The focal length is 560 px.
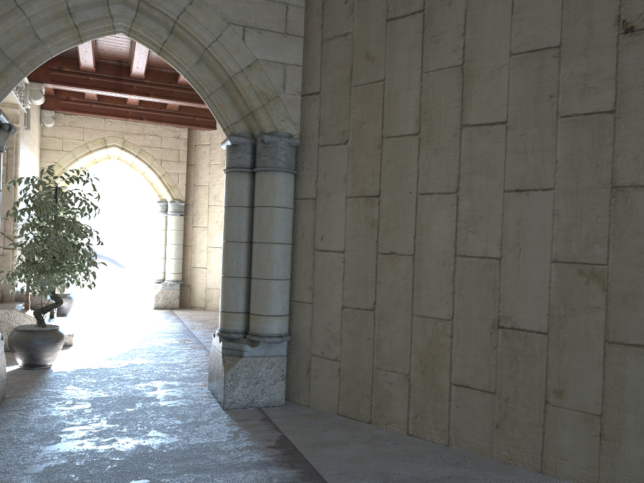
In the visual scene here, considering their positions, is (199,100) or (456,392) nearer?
(456,392)

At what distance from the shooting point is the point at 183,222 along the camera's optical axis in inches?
357

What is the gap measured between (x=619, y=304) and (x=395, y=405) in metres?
1.32

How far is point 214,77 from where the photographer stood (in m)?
3.56

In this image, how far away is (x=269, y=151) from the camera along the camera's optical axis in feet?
11.6

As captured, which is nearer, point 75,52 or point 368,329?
point 368,329

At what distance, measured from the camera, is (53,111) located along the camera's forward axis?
322 inches

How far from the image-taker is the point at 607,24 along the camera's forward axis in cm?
249

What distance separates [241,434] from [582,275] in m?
1.91

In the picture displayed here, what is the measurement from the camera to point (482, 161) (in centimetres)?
287

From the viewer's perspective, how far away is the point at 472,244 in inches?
114

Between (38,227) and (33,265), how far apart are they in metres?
0.29

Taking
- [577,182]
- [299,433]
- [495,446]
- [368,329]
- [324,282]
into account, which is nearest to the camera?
[577,182]

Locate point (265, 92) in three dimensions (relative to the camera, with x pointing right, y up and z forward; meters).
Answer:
(-0.36, 1.11, 3.53)

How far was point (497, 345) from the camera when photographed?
281cm

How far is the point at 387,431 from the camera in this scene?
3.20 metres

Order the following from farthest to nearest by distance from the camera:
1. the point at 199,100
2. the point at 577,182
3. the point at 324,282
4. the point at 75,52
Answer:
the point at 199,100 > the point at 75,52 > the point at 324,282 > the point at 577,182

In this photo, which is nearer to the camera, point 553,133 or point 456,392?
point 553,133

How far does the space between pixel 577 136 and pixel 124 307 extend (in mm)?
7910

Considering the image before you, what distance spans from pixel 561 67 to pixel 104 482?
2768 millimetres

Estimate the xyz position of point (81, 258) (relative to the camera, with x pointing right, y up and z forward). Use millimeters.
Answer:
(-1939, 75, 4490)

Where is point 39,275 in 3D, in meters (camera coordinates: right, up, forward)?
(-2.15, -0.06, 4.23)

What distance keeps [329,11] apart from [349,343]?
2.10 m
